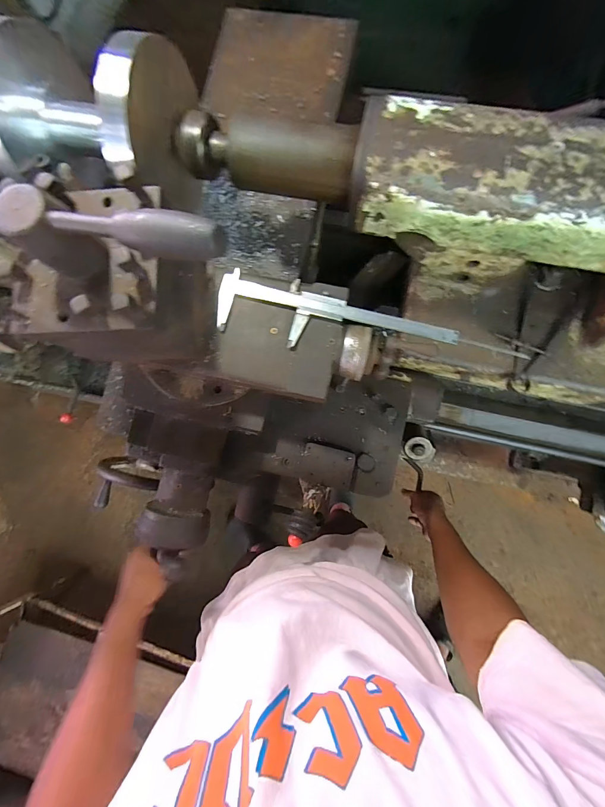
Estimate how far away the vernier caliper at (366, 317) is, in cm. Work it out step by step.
Edges: (227, 273), (515, 355)
Actual size: about 35.5 cm
Apparent size = sqrt((515 - 227)^2 + (355 - 273)^2) = 299 px
Focal length: about 330 px
Distance from the camera = focal length * actual size / apparent size = 330 * 35.5 / 299 = 39.2 cm
